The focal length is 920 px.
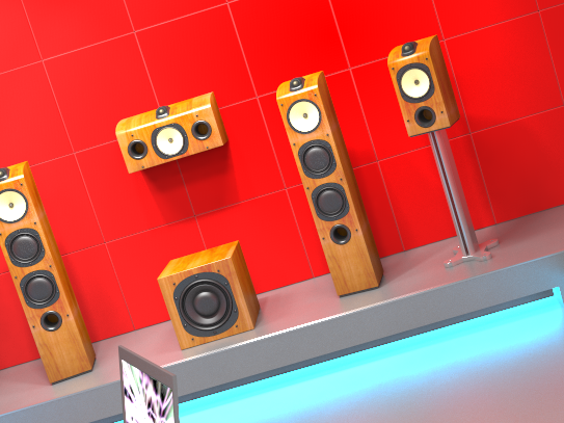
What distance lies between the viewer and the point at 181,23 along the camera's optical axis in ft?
15.4

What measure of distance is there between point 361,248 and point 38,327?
5.14 ft

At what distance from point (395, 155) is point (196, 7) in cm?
127

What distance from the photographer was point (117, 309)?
4.99 metres

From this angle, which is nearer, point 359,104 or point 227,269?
point 227,269

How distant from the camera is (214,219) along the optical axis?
4.87 meters

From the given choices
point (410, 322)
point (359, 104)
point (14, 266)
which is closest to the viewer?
point (410, 322)

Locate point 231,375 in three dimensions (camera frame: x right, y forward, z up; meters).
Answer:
(-0.23, 4.18, -0.73)

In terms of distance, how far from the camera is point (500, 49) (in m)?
4.61

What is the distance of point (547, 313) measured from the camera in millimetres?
4039

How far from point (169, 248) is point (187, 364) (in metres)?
0.88

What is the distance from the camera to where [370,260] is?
4302 millimetres

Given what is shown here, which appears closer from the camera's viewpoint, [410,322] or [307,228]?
[410,322]

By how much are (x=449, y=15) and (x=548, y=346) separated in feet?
5.90

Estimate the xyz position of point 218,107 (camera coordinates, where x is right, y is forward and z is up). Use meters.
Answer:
(-0.33, 4.75, 0.54)

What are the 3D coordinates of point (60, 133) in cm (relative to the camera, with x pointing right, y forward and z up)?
(-115, 482, 41)

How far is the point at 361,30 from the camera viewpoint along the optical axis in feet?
15.2

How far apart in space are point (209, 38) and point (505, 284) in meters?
1.92

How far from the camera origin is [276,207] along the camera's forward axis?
4832mm

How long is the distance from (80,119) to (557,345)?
263 centimetres

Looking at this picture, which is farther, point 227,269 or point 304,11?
point 304,11

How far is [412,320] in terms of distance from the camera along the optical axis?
4091mm

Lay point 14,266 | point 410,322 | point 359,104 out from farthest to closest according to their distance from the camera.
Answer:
point 359,104 → point 14,266 → point 410,322
